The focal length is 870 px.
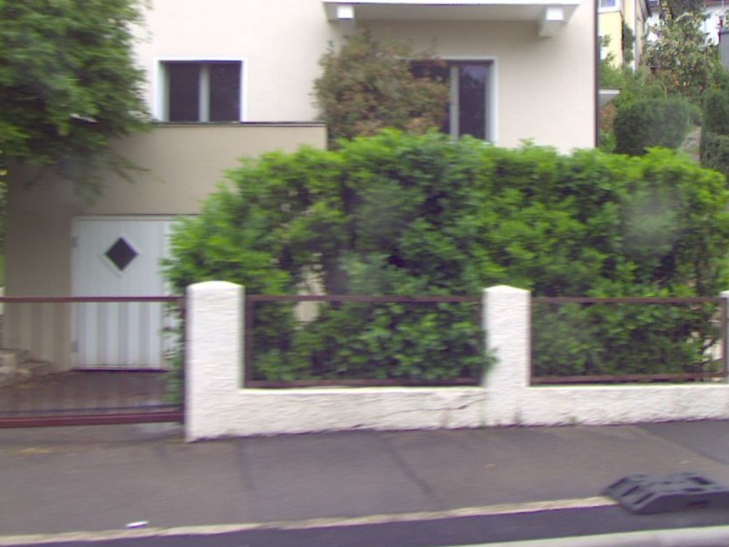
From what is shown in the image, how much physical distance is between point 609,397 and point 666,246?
181 centimetres

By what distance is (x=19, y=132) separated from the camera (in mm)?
9258

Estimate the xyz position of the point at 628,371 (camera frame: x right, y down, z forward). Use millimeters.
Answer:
(2340, 826, 7651)

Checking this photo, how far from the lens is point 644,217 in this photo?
310 inches

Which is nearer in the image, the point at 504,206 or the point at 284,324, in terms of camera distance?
the point at 284,324

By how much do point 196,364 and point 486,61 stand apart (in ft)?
29.3

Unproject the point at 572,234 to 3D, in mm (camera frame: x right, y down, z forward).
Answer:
(1905, -338, 7849)

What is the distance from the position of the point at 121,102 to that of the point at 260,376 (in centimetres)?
482

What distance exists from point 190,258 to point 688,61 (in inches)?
1874

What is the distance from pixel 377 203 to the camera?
741 cm

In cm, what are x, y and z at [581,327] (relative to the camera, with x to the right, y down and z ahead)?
(193, 45, 766)

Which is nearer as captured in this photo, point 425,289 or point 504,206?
point 425,289

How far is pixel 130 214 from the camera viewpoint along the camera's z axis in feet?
39.5

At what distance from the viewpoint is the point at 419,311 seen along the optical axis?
7.24m

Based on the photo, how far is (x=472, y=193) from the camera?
764cm

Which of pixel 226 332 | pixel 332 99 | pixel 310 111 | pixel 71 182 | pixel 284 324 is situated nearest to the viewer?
pixel 226 332

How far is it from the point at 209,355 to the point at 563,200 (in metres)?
3.49

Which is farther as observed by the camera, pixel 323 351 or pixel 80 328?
pixel 80 328

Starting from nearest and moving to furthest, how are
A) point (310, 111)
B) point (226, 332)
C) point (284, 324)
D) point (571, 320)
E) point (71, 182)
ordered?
point (226, 332) < point (284, 324) < point (571, 320) < point (71, 182) < point (310, 111)

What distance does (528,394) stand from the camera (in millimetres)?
7256

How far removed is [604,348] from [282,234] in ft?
9.91

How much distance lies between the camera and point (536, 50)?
13.8 m

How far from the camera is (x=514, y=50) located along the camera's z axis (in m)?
13.7
